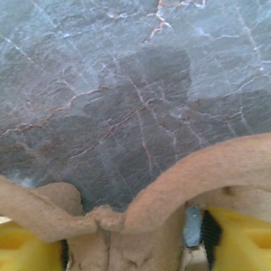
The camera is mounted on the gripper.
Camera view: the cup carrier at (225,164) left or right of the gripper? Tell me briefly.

Going by the photo, right.

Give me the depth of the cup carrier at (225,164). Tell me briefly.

Roughly 62 millimeters from the viewpoint.

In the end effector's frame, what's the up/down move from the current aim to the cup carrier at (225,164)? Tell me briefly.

I'd say 38 millimeters up.

